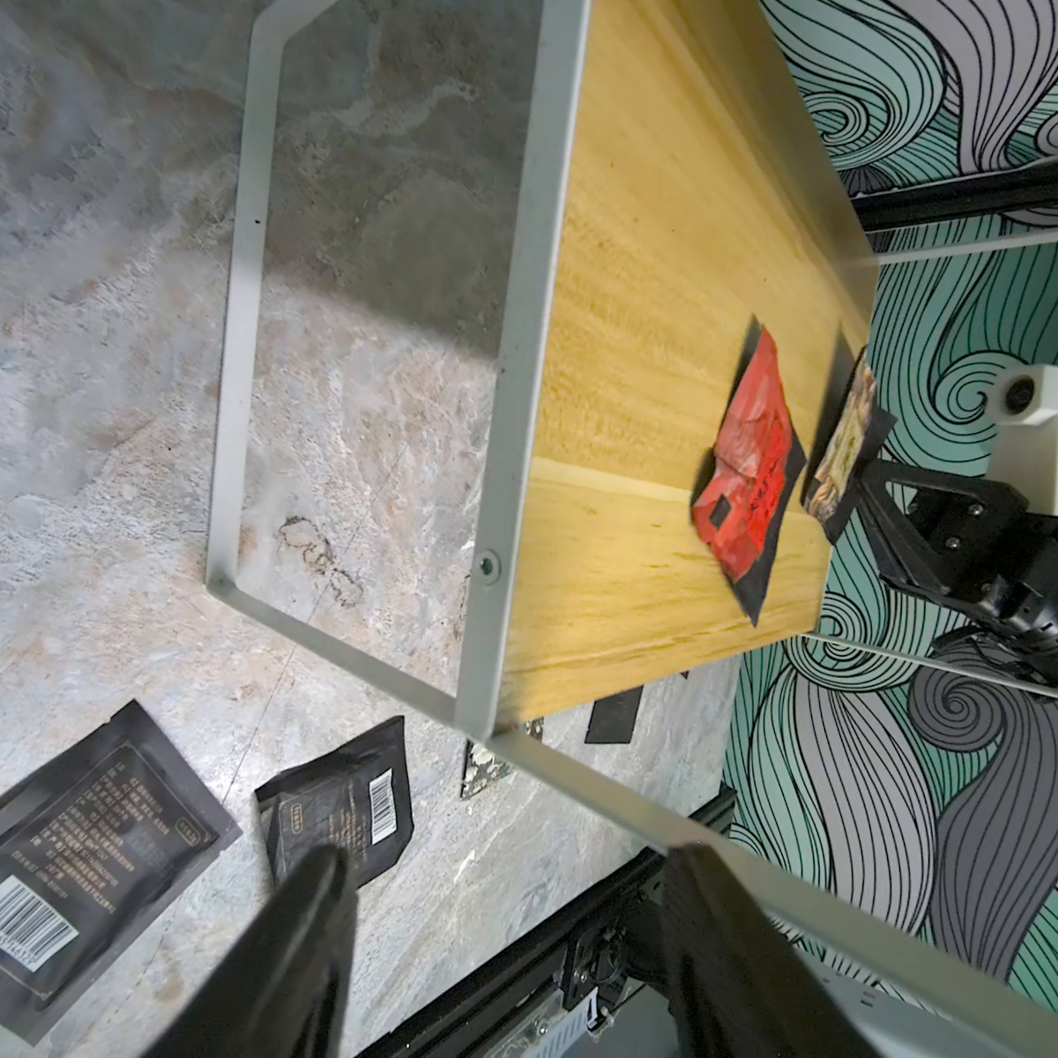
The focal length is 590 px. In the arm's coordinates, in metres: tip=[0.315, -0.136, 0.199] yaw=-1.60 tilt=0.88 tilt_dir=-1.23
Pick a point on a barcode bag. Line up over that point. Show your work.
Barcode bag: at (36, 901)
Where the gripper would land: (122, 620)
Offset right in the picture ≈ -0.036 m
Offset up in the picture ≈ -0.089 m
Picture right, in the arm's axes = (cos(yaw), sin(yaw)) = (cos(-1.60), sin(-1.60)) = (-0.029, -1.000)
Picture up, in the arm's axes = (-sin(yaw), cos(yaw)) = (1.000, -0.029)
Move = offset right × picture right + offset up × picture up = -0.036 × (-0.029, -1.000) + (-0.089) × (1.000, -0.029) = (-0.088, 0.039) m
Target = tip + move = (0.315, -0.136) + (-0.088, 0.039) = (0.227, -0.097) m
Length of the move = √((-0.088)² + 0.039²) = 0.096 m
Lined up to begin with (within 0.02 m)? 0.096 ≥ 0.02, so no
